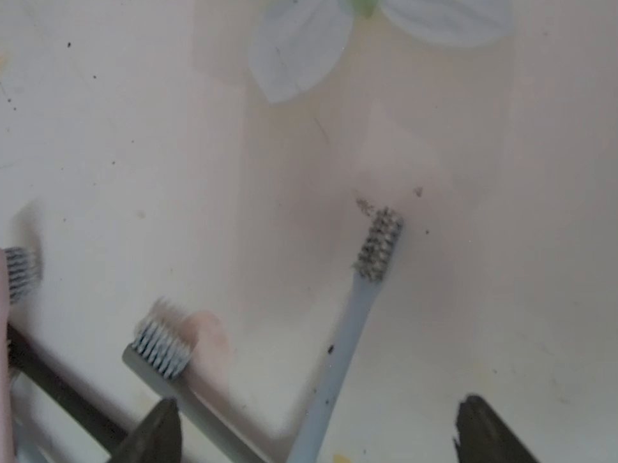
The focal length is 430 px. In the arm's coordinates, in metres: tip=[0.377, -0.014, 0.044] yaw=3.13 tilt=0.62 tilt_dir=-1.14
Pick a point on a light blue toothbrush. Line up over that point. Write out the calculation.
Light blue toothbrush: pixel (340, 367)
Where the gripper would land: (359, 357)
Gap right in the picture ~ -0.006 m
Gap up in the picture ~ -0.003 m
Picture right, in the arm's axes = (cos(yaw), sin(yaw)) = (cos(3.13), sin(3.13)) = (-1.000, 0.012)
Picture up, in the arm's axes = (-sin(yaw), cos(yaw)) = (-0.012, -1.000)
Move = gap right * picture right + gap up * picture up = -0.006 * (-1.000, 0.012) + (-0.003) * (-0.012, -1.000) = (0.006, 0.003) m
Goal = tip + move = (0.377, -0.014) + (0.006, 0.003) = (0.383, -0.011) m
Length of the move = sqrt(0.006**2 + 0.003**2) = 0.007 m
Already lined up (within 0.02 m)? 0.007 < 0.02, so yes
